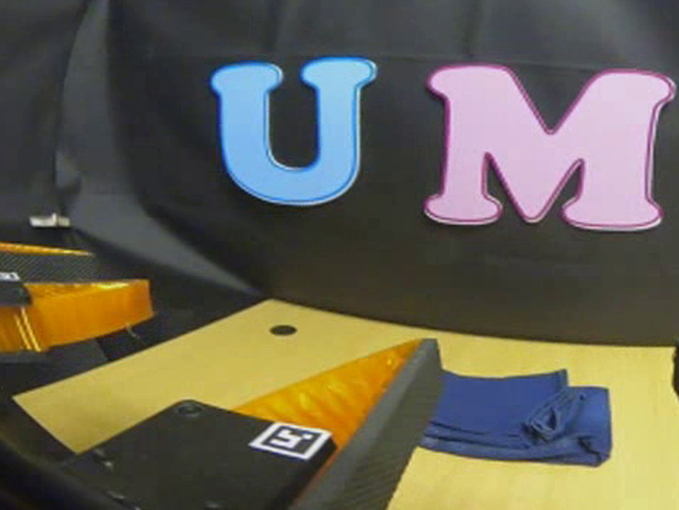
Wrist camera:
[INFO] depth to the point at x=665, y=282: 0.56 m.
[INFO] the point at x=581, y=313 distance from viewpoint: 0.64 m.
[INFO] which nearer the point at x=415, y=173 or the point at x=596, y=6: The point at x=596, y=6.
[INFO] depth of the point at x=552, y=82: 0.52 m.
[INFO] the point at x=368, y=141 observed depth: 0.69 m.
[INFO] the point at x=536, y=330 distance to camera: 0.69 m.
